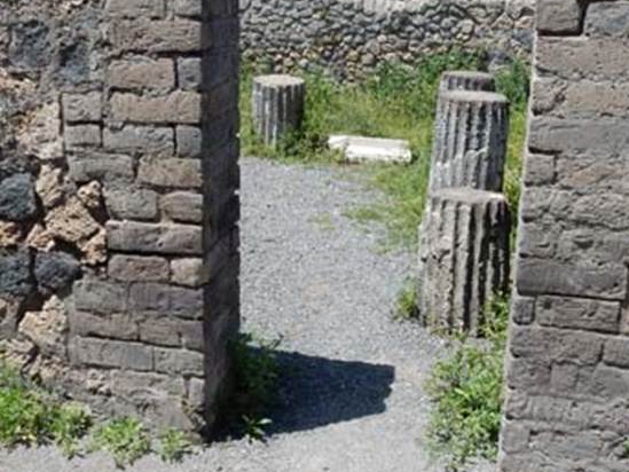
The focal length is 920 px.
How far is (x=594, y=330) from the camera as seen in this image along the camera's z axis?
4006 millimetres

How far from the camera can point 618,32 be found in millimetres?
3582

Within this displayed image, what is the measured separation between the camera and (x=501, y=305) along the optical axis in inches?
236

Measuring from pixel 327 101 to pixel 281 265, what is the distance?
472cm

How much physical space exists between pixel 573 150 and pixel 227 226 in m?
1.86

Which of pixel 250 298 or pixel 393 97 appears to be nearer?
pixel 250 298

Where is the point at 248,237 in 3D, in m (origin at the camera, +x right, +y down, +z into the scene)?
(-0.56, 0.01, 7.77)

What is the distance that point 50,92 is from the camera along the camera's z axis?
430cm

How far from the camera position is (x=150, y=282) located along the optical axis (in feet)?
14.7

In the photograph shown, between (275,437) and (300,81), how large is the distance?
6.26 m

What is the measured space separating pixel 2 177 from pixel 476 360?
277 cm

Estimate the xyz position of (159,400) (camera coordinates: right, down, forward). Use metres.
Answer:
(-0.77, 0.81, 4.65)

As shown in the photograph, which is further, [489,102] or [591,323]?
[489,102]

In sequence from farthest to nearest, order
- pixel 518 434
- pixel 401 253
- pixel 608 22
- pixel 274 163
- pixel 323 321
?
pixel 274 163, pixel 401 253, pixel 323 321, pixel 518 434, pixel 608 22

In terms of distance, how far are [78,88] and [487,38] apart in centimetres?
843

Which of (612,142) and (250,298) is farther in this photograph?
(250,298)

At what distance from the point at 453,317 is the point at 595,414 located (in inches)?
75.8

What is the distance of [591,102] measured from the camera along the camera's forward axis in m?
3.69

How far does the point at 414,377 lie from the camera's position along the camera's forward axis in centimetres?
548

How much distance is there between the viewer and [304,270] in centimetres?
712

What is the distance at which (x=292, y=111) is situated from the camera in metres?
10.3

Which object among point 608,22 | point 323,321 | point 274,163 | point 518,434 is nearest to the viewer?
point 608,22

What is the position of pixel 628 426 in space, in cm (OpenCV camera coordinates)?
(138, 84, 410)
